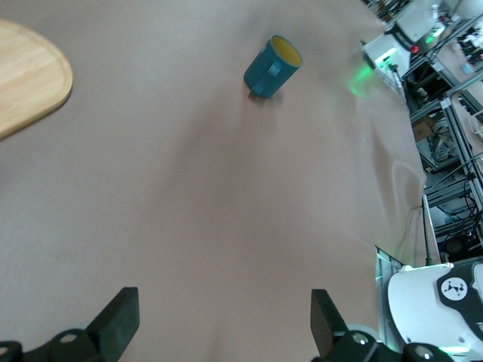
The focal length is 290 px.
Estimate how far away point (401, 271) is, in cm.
58.5
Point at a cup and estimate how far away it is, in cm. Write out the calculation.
Location: (279, 59)
Opposite edges: (249, 89), (292, 44)
Span in the image = √((292 − 249)² + (89 − 44)²) = 62 px
Actual span ≈ 12.4 cm
Depth = focal length × actual span / span in the image = 290 × 12.4 / 62 = 58.0 cm
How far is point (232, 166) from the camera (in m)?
0.471
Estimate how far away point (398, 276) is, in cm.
56.3
